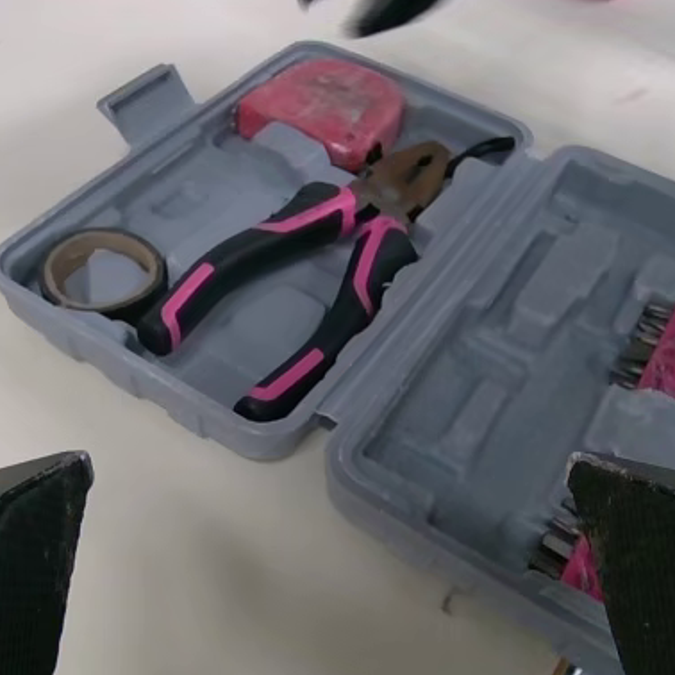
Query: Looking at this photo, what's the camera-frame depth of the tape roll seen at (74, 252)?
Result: 246 millimeters from the camera.
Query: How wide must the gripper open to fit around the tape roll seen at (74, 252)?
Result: That'd be about 42 millimeters.
